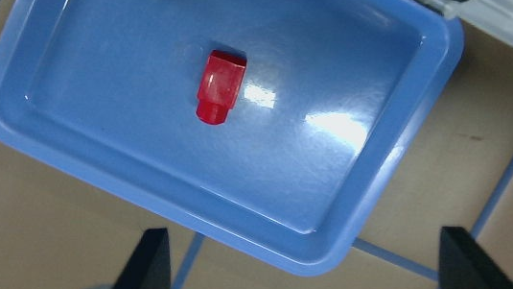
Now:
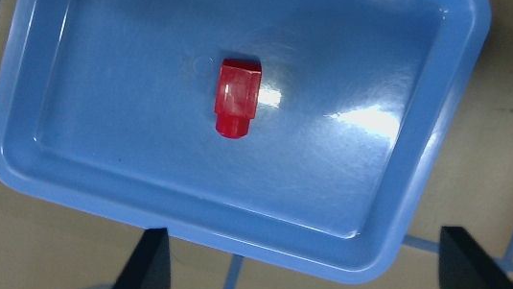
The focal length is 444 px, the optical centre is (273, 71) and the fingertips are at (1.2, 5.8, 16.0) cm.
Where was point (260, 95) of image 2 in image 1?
[241, 88]
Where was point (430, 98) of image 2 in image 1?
[397, 114]
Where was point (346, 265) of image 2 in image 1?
[299, 257]
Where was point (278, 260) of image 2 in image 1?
[237, 244]
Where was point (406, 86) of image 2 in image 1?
[377, 101]
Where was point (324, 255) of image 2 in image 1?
[280, 246]
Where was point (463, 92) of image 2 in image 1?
[428, 113]
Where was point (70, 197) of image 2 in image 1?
[51, 156]
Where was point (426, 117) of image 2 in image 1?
[391, 132]
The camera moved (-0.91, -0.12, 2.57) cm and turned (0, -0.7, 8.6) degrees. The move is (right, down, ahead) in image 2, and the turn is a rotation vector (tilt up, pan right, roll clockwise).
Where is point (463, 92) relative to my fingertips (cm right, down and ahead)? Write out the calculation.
Match in image 1: (428, 113)
Lens distortion: small
Corrected for the turn = (428, 113) rotated by (0, 0.7, -8.6) degrees = (439, 89)
Disparity in x = 439 - 463 = -24 px
Pixels from centre = 439 - 273 = 166 px
Depth = (focal length * move right - pixels from centre * move ahead) / disparity = (444 * (-0.91) - 166 * 2.57) / (-24) = (-404.04 - 426.62) / (-24) = -830.66 / (-24) = 34.6 cm
Right of the camera = (x - centre x) * depth / focal length = (463 - 273) * 34.6 / 444 = 14.8 cm
Down from the camera = (y - centre y) * depth / focal length = (92 - 71) * 34.6 / 444 = 1.6 cm
Offset = (right, down, depth) - fingertips = (14.8, 1.6, 34.6) - (1.2, 5.8, 16.0) = (13.6, -4.2, 18.6) cm
Between the fingers? no
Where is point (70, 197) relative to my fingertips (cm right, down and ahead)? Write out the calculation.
Match in image 1: (51, 156)
Lens distortion: small
Corrected for the turn = (51, 156) rotated by (0, 0.7, -8.6) degrees = (73, 187)
Disparity in y = 187 - 197 = -10 px
Pixels from centre = 187 - 71 = 116 px
Depth = (focal length * move down - pixels from centre * move ahead) / disparity = (444 * (-0.12) - 116 * 2.57) / (-10) = (-53.28 - 298.12) / (-10) = -351.4 / (-10) = 35.1 cm
Right of the camera = (x - centre x) * depth / focal length = (70 - 273) * 35.1 / 444 = -16.0 cm
Down from the camera = (y - centre y) * depth / focal length = (197 - 71) * 35.1 / 444 = 10.0 cm
Offset = (right, down, depth) - fingertips = (-16.0, 10.0, 35.1) - (1.2, 5.8, 16.0) = (-17.2, 4.2, 19.1) cm
Between the fingers? no
